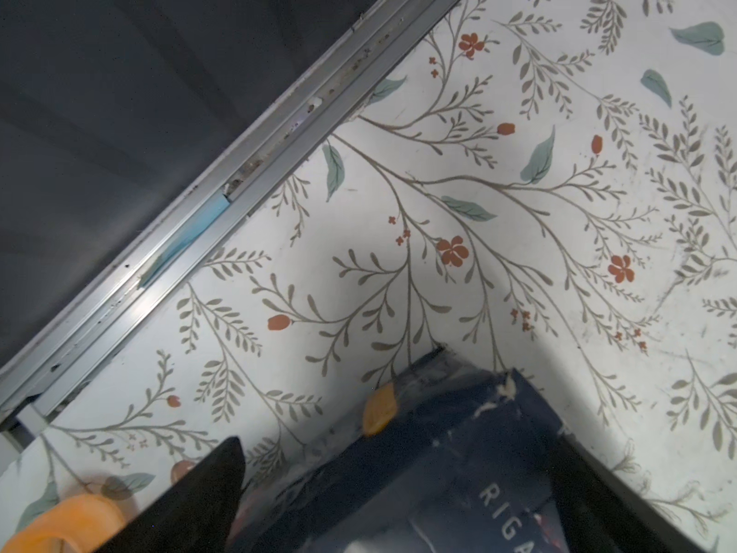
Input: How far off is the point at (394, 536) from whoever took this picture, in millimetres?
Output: about 82 millimetres
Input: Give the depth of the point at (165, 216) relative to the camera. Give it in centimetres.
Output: about 21.1 centimetres
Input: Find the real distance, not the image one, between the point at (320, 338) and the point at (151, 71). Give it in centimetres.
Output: about 13.7 centimetres
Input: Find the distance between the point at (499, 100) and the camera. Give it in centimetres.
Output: about 16.1 centimetres
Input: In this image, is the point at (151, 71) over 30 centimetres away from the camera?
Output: no
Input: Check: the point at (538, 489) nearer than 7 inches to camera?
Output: yes
